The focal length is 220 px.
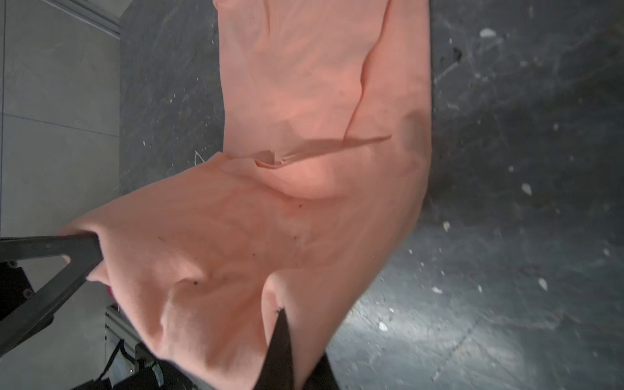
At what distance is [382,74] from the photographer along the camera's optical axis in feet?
0.609

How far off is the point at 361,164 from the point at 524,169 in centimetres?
10.5

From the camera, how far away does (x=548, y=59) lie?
0.137 meters

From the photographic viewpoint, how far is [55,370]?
0.514 m

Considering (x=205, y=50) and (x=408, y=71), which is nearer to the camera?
(x=408, y=71)

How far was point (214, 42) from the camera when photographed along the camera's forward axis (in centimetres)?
32.9

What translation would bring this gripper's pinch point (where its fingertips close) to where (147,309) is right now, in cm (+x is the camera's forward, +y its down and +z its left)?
(4.2, 1.6, 9.4)

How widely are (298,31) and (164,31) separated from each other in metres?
0.344

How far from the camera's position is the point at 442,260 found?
0.548 feet

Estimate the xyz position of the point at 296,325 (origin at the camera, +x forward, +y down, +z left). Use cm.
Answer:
(7.8, 4.3, 0.1)

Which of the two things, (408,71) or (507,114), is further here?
(408,71)

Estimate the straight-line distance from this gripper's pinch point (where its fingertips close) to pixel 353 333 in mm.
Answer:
140

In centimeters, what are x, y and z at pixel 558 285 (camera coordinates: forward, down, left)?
(13.4, 5.2, -15.9)

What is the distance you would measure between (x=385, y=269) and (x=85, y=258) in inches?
8.68

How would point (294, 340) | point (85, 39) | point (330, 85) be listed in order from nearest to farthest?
1. point (294, 340)
2. point (330, 85)
3. point (85, 39)

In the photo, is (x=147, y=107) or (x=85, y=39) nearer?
(x=147, y=107)

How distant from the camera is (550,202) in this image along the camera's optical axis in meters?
0.136

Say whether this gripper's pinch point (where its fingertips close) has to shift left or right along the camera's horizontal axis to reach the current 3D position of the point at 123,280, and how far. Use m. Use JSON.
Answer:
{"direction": "left", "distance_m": 0.112}

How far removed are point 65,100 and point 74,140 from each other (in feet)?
0.295

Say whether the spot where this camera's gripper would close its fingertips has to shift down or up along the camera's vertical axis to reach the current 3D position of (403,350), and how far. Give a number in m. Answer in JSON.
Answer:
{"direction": "down", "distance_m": 0.070}

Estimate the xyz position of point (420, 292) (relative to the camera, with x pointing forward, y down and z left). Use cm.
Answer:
(17.5, 7.3, -9.7)

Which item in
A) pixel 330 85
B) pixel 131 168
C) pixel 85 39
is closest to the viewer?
pixel 330 85

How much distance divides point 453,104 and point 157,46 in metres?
0.526

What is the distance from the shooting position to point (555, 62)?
0.445ft

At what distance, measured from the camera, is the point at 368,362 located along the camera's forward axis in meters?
0.197

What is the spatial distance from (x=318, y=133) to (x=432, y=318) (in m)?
0.178

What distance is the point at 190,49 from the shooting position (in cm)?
36.5
